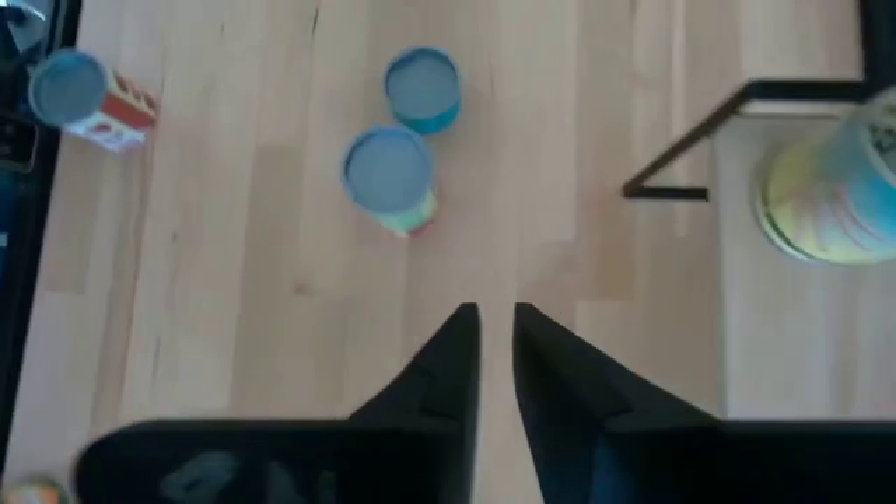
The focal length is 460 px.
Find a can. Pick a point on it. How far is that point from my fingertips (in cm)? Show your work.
Where the fingertips would meet: at (491, 328), depth ≈ 10.9 cm
Can: at (86, 100), depth ≈ 35.8 cm
Ahead = object depth - fingertip depth = 35.8 - 10.9 = 24.9 cm
Right of the fingertips ≈ -29.9 cm
Down from the fingertips ≈ -13.9 cm
Straight-line distance = sqrt(ahead^2 + right^2 + down^2) = sqrt(24.9^2 + (-29.9)^2 + (-13.9)^2) = 41.3 cm
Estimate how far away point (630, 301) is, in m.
0.371
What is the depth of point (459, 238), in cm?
38.5
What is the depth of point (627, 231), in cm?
37.8
